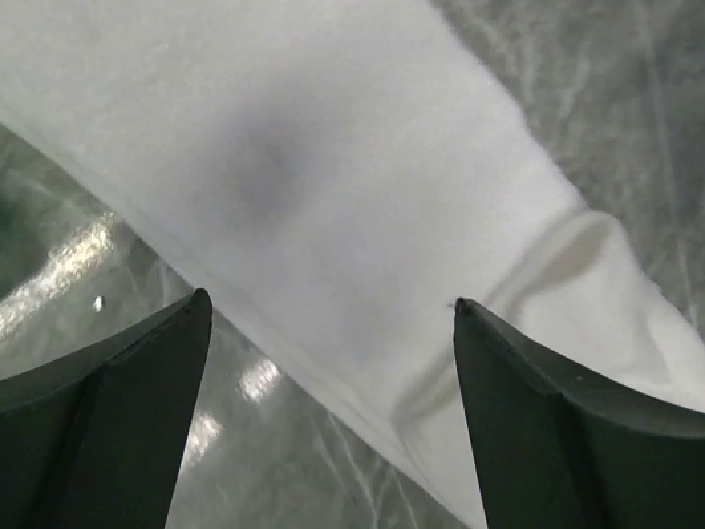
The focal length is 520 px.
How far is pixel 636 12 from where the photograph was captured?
350 mm

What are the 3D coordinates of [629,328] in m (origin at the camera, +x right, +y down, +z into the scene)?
(0.181, 0.042, 0.339)

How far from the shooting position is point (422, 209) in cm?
30.9

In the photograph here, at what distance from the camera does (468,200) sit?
12.55 inches

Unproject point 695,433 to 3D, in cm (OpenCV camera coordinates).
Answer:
(3.8, 1.9, 5.8)

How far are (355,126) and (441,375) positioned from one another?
0.523 ft

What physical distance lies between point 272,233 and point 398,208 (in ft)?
0.247

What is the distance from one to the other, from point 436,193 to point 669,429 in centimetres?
25.8

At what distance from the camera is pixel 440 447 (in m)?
0.329

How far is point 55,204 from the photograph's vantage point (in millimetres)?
249

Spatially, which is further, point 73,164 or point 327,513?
point 327,513

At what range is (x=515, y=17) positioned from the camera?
320 millimetres

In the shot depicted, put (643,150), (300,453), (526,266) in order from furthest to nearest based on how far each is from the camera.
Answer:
(643,150), (526,266), (300,453)

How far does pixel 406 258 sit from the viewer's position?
309 millimetres

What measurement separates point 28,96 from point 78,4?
51 mm

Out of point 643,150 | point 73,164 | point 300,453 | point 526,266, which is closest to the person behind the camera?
point 73,164

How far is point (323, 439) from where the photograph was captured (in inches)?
12.02

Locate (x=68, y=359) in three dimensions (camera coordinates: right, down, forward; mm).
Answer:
(-52, 17, 95)

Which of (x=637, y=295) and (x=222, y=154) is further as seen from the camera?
(x=637, y=295)

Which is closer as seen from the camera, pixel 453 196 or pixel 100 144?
pixel 100 144

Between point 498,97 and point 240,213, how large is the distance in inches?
6.84

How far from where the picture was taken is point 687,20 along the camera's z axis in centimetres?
36.5

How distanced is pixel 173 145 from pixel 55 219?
0.220 ft
